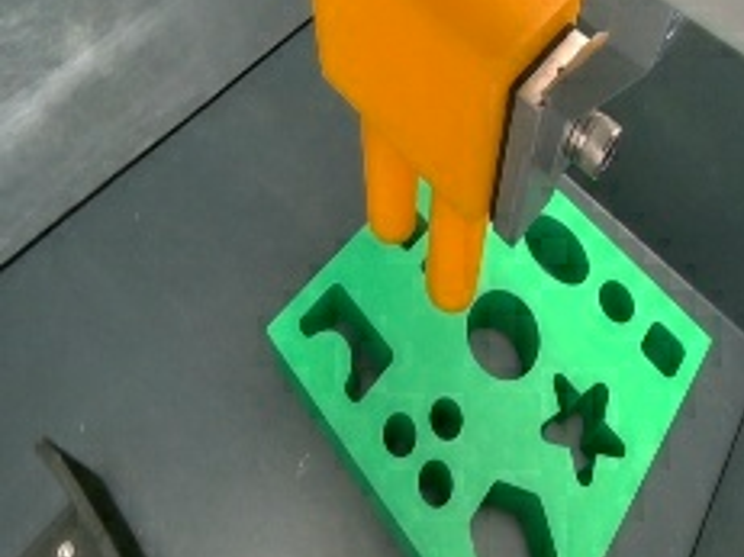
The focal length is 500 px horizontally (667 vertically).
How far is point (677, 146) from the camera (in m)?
0.408
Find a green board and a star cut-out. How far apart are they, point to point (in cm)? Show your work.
Green board: pixel (545, 407), depth ≈ 33.7 cm
Star cut-out: pixel (581, 423), depth ≈ 38.0 cm
Offset in the image plane ≈ 4.5 cm
Depth offset = 38.0 − 33.7 = 4.3 cm
Straight-line distance = √(offset in the image plane² + depth offset²) = √(4.5² + 4.3²) = 6.2 cm
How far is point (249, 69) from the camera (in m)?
0.522
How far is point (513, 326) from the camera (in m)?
0.394
